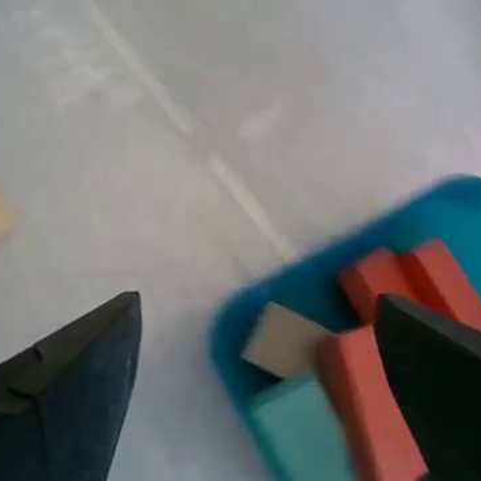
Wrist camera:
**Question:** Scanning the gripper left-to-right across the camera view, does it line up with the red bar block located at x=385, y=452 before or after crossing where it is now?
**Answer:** after

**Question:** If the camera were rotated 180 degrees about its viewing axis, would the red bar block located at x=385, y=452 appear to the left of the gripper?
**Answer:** yes

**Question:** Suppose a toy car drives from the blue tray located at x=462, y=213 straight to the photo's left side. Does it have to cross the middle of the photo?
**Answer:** yes

